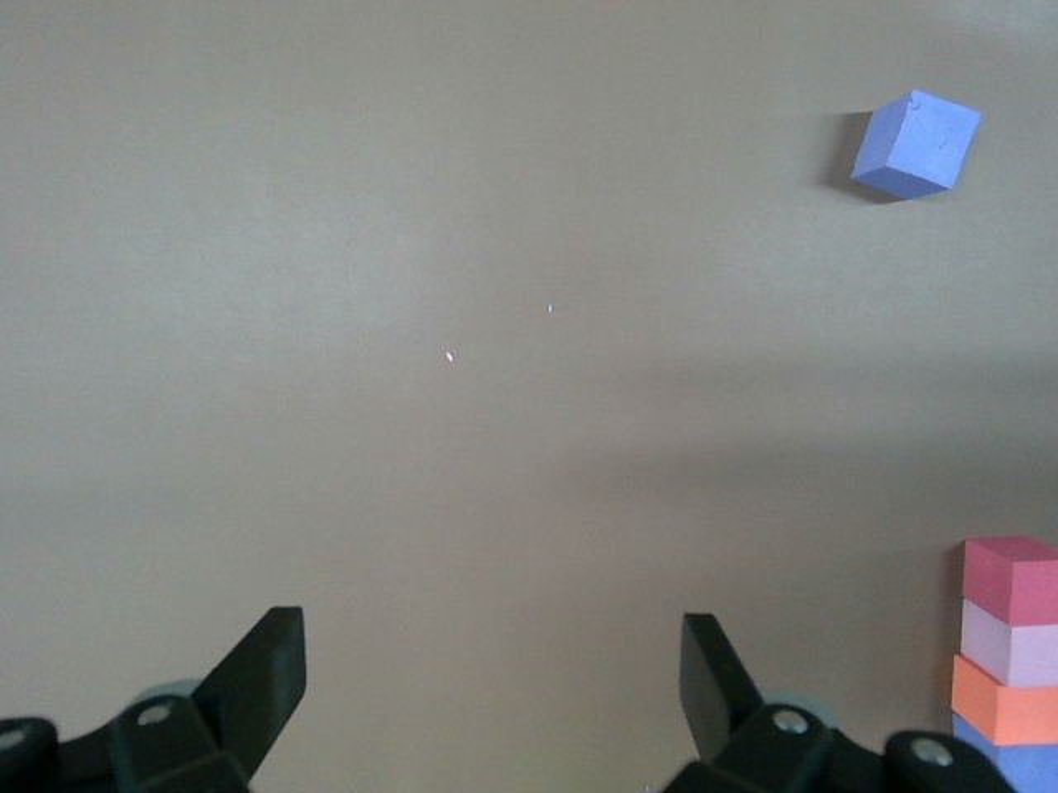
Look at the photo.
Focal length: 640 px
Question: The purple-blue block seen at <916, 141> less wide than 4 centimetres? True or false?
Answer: False

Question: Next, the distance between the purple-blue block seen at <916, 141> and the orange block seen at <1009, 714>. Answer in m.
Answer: About 0.510 metres

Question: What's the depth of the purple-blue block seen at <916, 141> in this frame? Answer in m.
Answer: About 0.509 metres

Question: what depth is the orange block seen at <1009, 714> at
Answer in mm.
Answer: About 573 millimetres

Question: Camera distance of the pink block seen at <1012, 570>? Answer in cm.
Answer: About 55.6 centimetres

